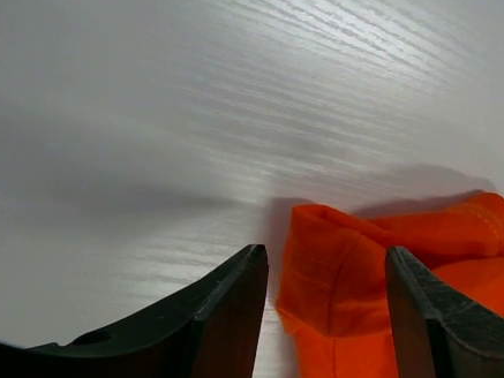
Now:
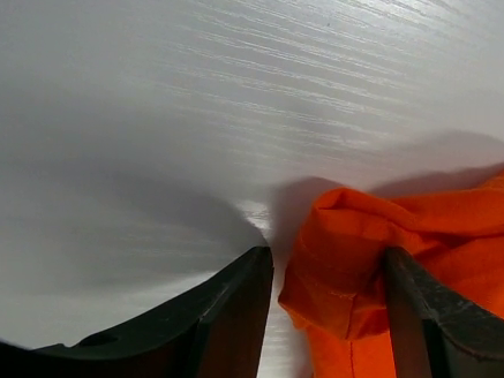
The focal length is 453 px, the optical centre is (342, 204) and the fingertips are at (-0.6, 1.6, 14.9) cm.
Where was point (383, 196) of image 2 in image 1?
[358, 216]
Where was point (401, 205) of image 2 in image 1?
[374, 223]
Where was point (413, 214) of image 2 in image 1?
[384, 231]
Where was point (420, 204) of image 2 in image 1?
[390, 223]
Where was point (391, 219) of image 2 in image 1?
[366, 234]
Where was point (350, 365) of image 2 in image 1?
[332, 370]
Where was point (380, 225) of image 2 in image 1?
[358, 237]
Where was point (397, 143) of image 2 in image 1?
[370, 173]
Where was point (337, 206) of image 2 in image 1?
[320, 219]
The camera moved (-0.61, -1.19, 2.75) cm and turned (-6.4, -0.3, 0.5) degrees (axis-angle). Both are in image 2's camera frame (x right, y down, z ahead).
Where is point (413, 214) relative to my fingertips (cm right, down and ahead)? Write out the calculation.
Same point in image 1: (384, 231)
Lens distortion: small
With the camera's turn undone = (384, 231) rotated by (6.4, 0.3, -0.5) degrees = (386, 180)
Shift in y = 180 - 214 = -34 px
Pixels from centre = 180 - 204 = -24 px
Depth = (focal length * move down - pixels from centre * move ahead) / shift = (453 * (-1.19) - (-24) * 2.75) / (-34) = (-539.07 - (-66)) / (-34) = -473.07 / (-34) = 13.9 cm
Right of the camera = (x - centre x) * depth / focal length = (413 - 342) * 13.9 / 453 = 2.2 cm
Down from the camera = (y - centre y) * depth / focal length = (214 - 204) * 13.9 / 453 = 0.3 cm
From the fingertips = (right, down, depth) - fingertips = (2.2, 0.3, 13.9) - (-0.6, 1.6, 14.9) = (2.8, -1.3, -1.0) cm
Would the fingertips close on that exact spot? maybe
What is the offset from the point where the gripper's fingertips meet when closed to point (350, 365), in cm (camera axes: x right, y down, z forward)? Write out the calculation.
Same point in image 1: (332, 370)
Lens distortion: small
With the camera's turn undone = (332, 370) rotated by (6.4, 0.3, -0.5) degrees = (336, 315)
Shift in y = 315 - 365 = -50 px
Pixels from centre = 315 - 204 = 111 px
Depth = (focal length * move down - pixels from centre * move ahead) / shift = (453 * (-1.19) - 111 * 2.75) / (-50) = (-539.07 - 305.25) / (-50) = -844.32 / (-50) = 16.9 cm
Right of the camera = (x - centre x) * depth / focal length = (350 - 342) * 16.9 / 453 = 0.3 cm
Down from the camera = (y - centre y) * depth / focal length = (365 - 204) * 16.9 / 453 = 6.0 cm
From the fingertips = (right, down, depth) - fingertips = (0.3, 6.0, 16.9) - (-0.6, 1.6, 14.9) = (0.9, 4.4, 2.0) cm
Would the fingertips close on that exact spot? no
